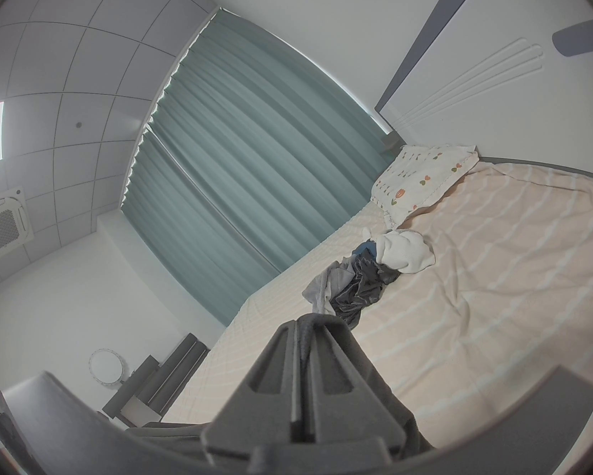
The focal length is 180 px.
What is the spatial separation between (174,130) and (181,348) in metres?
2.886

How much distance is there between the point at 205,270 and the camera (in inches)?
95.02

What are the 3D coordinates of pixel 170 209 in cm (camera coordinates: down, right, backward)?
(-36.0, -168.3, -216.0)

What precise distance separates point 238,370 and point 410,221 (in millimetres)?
984

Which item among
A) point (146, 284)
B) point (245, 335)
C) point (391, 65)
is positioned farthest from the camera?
point (146, 284)

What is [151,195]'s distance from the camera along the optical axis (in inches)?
85.21

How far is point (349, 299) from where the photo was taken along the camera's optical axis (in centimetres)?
53.3

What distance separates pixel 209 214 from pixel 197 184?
1.243 ft

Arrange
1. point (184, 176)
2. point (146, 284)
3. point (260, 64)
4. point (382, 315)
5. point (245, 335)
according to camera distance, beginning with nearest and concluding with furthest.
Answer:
point (382, 315), point (245, 335), point (260, 64), point (184, 176), point (146, 284)

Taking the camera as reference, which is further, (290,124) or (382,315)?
(290,124)

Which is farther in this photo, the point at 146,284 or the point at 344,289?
the point at 146,284

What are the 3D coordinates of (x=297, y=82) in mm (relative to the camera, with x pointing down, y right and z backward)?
(-1339, 14, -1305)

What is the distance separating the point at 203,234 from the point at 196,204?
0.382 meters

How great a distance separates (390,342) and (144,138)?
309.9 centimetres

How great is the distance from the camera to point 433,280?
14.78 inches

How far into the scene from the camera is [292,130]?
1.489m

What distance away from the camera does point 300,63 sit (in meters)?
1.223

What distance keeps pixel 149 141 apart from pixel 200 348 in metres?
2.992

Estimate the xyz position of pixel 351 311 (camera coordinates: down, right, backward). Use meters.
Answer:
(0.221, 0.162, -0.523)

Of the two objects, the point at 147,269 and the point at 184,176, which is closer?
the point at 184,176

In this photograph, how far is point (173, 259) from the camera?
2518 millimetres

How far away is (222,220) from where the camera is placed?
201.9 centimetres

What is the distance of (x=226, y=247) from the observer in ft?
7.085
